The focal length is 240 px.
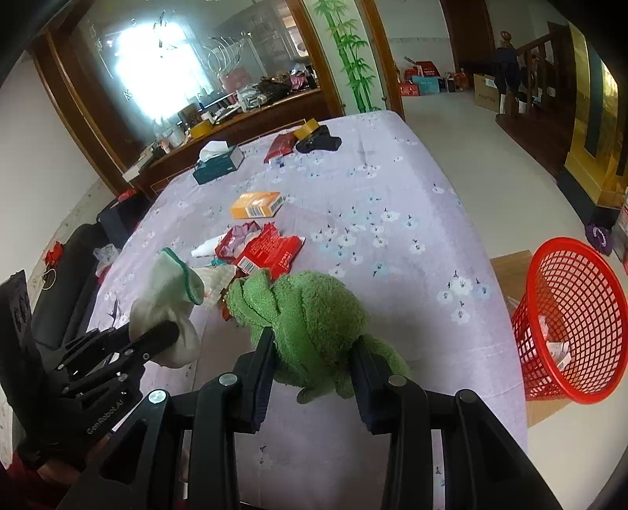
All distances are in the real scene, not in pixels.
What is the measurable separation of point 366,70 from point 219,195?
831 millimetres

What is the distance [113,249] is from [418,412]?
152.0 cm

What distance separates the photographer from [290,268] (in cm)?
33.4

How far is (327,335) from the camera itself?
99mm

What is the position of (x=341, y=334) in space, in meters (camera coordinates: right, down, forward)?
(0.014, 0.027, 0.101)

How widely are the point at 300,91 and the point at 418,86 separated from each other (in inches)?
132.31

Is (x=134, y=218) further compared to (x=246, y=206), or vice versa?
(x=134, y=218)

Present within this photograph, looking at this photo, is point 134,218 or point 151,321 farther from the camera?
point 134,218

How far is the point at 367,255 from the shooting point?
302 mm

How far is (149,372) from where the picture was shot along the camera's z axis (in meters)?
0.300

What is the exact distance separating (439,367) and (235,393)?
19.4cm

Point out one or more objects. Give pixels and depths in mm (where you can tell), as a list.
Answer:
- red mesh basket (568,314)
- bunched green towel (309,314): 105 mm
- red wrapper (271,251): 348 mm

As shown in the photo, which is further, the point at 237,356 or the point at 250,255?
the point at 250,255

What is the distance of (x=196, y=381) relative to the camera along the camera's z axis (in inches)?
10.56

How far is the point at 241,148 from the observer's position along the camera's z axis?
71.5 centimetres

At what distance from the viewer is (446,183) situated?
1.102 feet

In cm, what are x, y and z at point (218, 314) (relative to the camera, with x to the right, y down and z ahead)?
(-13.1, 6.3, 32.8)

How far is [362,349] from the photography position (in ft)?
0.311
